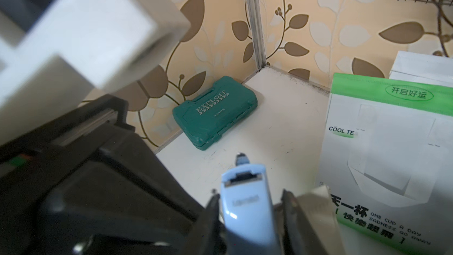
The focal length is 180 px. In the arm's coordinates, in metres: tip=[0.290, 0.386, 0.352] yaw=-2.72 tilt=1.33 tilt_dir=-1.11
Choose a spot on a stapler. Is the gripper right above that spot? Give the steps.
Stapler: at (249, 212)
Going straight down, the gripper lands at: (250, 205)
Offset right in the image: about 0.001 m
Offset up in the image: about -0.007 m
Image right, in the arm's axes = (cos(yaw), sin(yaw)) = (cos(-2.72), sin(-2.72)) = (-0.912, -0.409)
Image up, in the arm's axes = (-sin(yaw), cos(yaw)) = (0.409, -0.912)
Move = offset right * image right + offset up * image up = 0.001 * (-0.912, -0.409) + (-0.007) * (0.409, -0.912) = (-0.004, 0.006) m
Target = tip + move = (0.290, 0.386) + (-0.004, 0.006) = (0.286, 0.392) m
Length of the move = sqrt((-0.004)^2 + 0.006^2) = 0.007 m
Lined up (within 0.02 m)? 0.007 < 0.02, so yes
